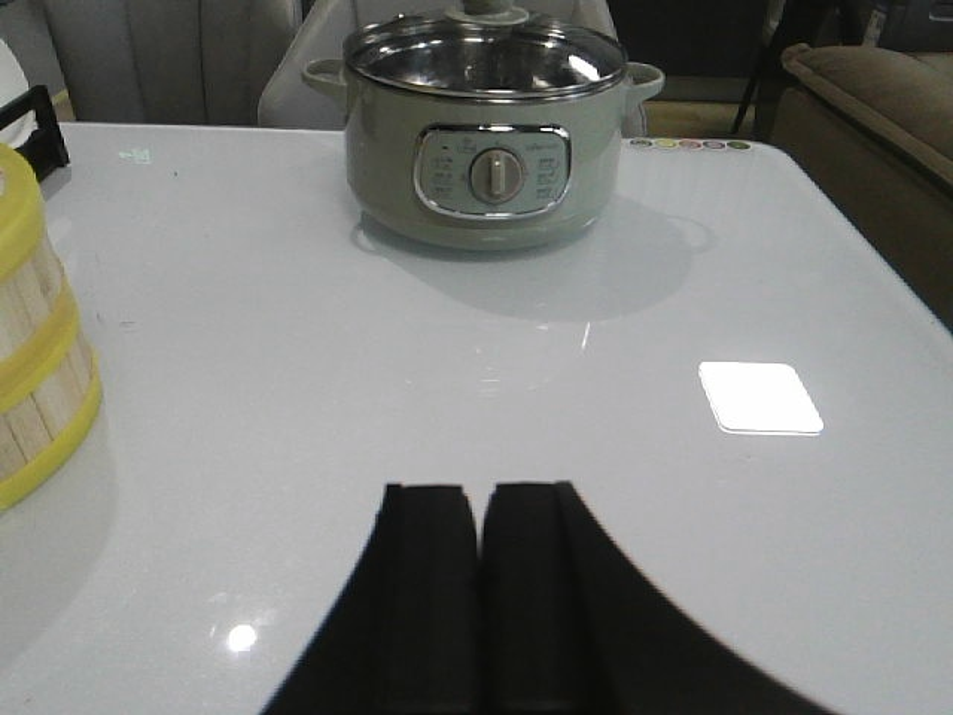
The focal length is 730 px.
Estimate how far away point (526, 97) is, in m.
0.528
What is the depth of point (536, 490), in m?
0.113
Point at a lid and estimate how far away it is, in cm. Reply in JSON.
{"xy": [484, 66], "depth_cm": 58.6}
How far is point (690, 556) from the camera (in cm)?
37.5
